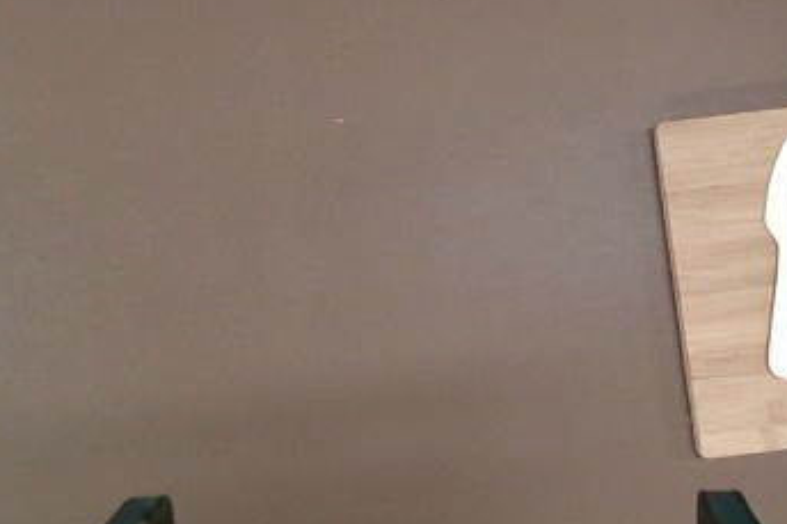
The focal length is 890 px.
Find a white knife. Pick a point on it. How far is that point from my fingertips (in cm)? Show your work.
Where the fingertips would meet: at (436, 509), depth ≈ 16.4 cm
White knife: at (781, 200), depth ≈ 62.7 cm
Forward = object depth - fingertip depth = 62.7 - 16.4 = 46.3 cm
Right of the fingertips ≈ 21.4 cm
Down from the fingertips ≈ -5.0 cm
Straight-line distance = sqrt(forward^2 + right^2 + down^2) = sqrt(46.3^2 + 21.4^2 + (-5.0)^2) = 51.3 cm
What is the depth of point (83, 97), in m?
0.66
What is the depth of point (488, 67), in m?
0.66
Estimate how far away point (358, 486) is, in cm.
62.5
